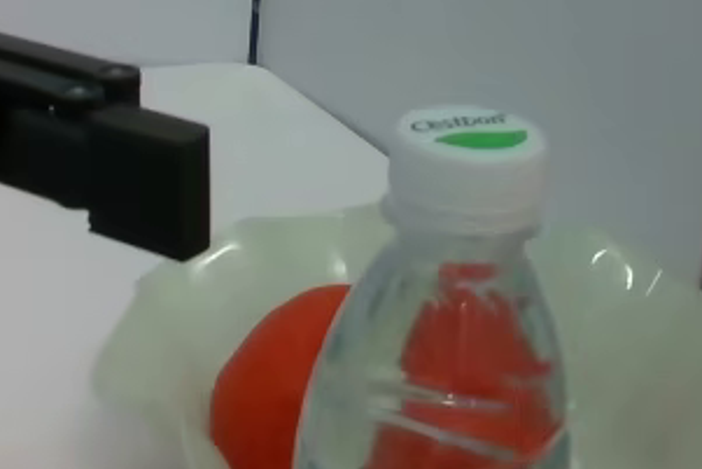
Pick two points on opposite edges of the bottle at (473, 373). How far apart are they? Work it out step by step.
Physical size ≈ 5.2 cm
Edge pixels: (315, 366), (562, 377)
Size in the image = √((562 - 315)² + (377 - 366)²) = 247 px
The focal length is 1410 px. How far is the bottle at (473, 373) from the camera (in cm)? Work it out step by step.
Distance from the camera = focal length × physical size / size in the image = 1410 × 5.2 / 247 = 29.7 cm
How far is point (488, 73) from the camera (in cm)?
67.2
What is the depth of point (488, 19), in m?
0.669
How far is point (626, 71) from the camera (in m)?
0.587
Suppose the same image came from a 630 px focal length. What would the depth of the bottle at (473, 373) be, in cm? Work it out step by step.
Distance from the camera = focal length × physical size / size in the image = 630 × 5.2 / 247 = 13.3 cm
